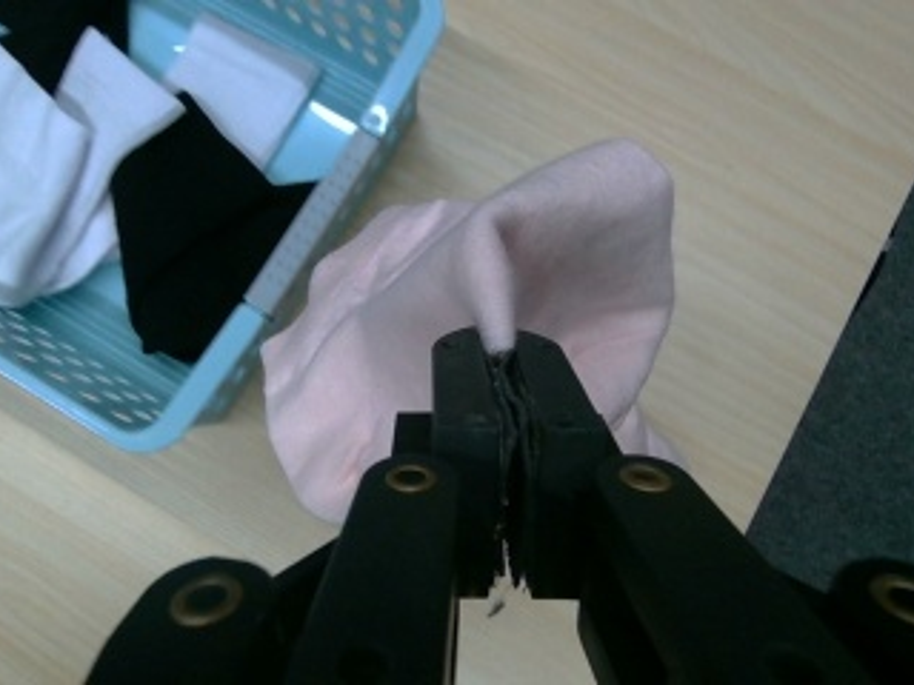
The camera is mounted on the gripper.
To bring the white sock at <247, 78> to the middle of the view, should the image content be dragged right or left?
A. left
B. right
B

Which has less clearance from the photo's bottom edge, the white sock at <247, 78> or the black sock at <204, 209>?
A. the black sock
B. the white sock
A

